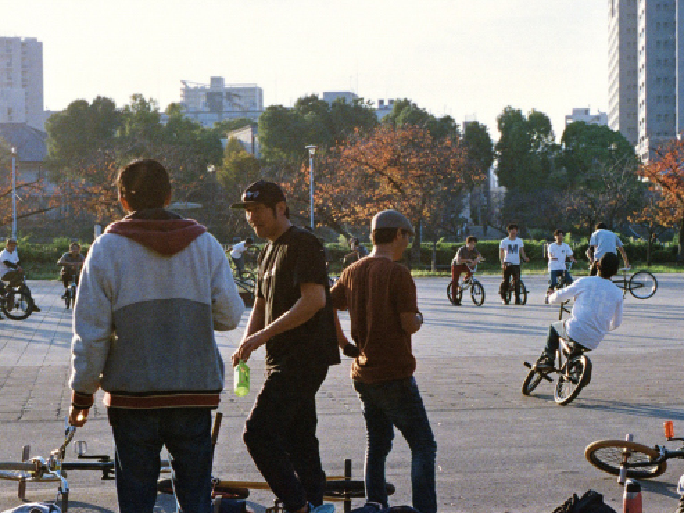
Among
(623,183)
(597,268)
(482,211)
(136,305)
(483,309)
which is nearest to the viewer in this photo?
(136,305)

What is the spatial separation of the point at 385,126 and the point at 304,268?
55199mm

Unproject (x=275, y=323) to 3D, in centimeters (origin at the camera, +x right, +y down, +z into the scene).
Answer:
(-34, 34, 528)

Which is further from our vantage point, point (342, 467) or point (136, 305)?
point (342, 467)

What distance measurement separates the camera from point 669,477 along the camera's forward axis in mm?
7333

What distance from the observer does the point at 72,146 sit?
7703cm

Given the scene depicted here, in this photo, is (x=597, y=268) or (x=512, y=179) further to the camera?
(x=512, y=179)

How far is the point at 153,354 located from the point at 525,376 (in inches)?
353

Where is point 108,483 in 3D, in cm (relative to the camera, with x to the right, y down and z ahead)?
(-166, 162, 741)

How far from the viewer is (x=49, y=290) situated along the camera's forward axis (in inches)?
1372

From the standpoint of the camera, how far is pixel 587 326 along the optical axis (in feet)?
32.6

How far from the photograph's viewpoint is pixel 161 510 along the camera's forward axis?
651 centimetres

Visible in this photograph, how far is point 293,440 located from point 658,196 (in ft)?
193

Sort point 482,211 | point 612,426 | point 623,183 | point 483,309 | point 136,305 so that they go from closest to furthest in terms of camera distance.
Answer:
1. point 136,305
2. point 612,426
3. point 483,309
4. point 623,183
5. point 482,211

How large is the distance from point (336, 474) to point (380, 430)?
1.55 meters

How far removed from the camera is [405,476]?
7348 millimetres

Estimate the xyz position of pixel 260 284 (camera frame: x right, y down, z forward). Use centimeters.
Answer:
(-45, 16, 570)

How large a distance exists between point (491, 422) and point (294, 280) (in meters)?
4.59

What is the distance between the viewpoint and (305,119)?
2903 inches

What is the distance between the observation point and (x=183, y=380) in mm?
4004

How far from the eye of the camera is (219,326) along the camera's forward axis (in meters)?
4.28

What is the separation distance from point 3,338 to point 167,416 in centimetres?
1477

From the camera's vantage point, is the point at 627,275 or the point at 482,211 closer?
the point at 627,275
